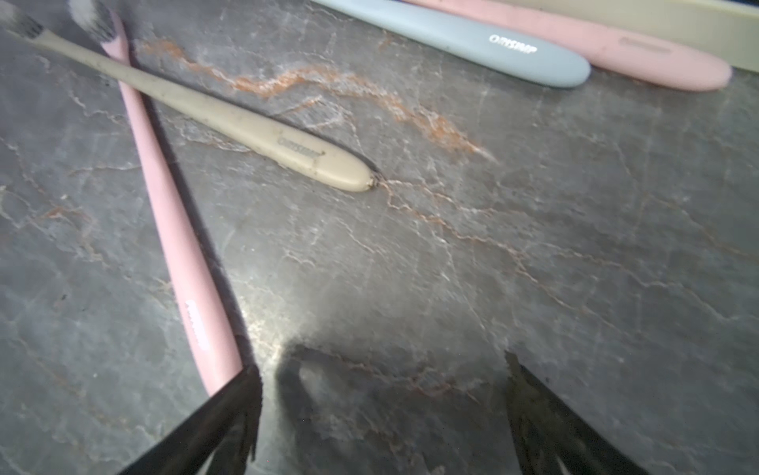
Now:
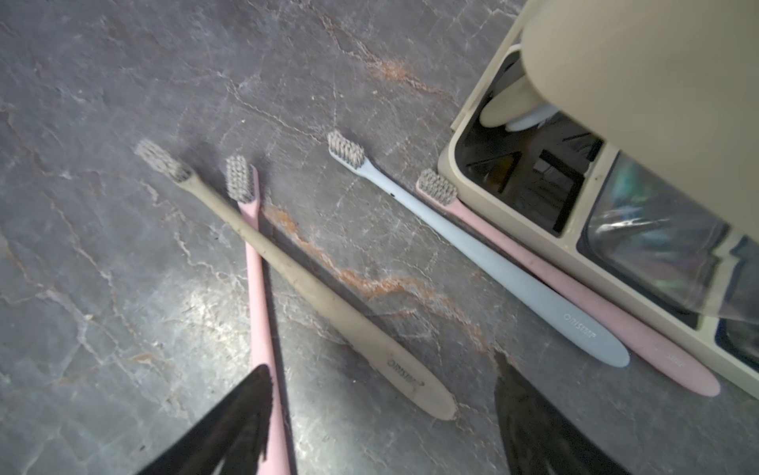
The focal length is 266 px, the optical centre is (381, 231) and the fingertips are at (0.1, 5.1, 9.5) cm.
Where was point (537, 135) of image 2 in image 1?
out of view
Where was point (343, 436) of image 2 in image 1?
[261, 243]
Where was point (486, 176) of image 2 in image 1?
out of view
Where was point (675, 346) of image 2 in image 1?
[651, 37]
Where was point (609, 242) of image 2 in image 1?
out of view
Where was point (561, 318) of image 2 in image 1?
[487, 44]
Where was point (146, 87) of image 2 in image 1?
out of view
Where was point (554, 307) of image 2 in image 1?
[475, 35]
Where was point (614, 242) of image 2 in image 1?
out of view
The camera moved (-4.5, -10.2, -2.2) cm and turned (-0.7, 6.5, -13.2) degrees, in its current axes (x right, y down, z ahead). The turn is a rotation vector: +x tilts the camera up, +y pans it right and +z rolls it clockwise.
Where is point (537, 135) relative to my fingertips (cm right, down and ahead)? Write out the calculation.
Match in image 1: out of view, so can't triangulate
Depth ≈ 13.6 cm
Right of the camera ≈ 8.0 cm
Down from the camera ≈ -4.5 cm
From the fingertips = (right, down, depth) − fingertips = (8.0, -4.5, 13.6) − (0.1, 5.1, 9.5) = (7.9, -9.6, 4.1) cm
Would closing now pinch that exact spot? no
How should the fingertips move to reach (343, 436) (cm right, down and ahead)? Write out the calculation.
Match in image 1: (261, 243)
Lens distortion: small
Corrected for the turn = (261, 243) rotated by (0.7, -6.5, 13.2) degrees = (224, 207)
Parallax in y = 207 − 436 = -229 px
Pixels from centre = 207 − 231 = -24 px
Depth = (focal length × move down − pixels from centre × move ahead) / parallax = (266 × (-10.2) − (-24) × (-2.2)) / (-229) = (-2713.2 − 52.8) / (-229) = -2766 / (-229) = 12.1 cm
Right of the camera ≈ -1.7 cm
Down from the camera ≈ 8.7 cm
From the fingertips = (right, down, depth) − fingertips = (-1.7, 8.7, 12.1) − (0.1, 5.1, 9.5) = (-1.8, 3.6, 2.6) cm
Would closing now pinch that exact spot? no
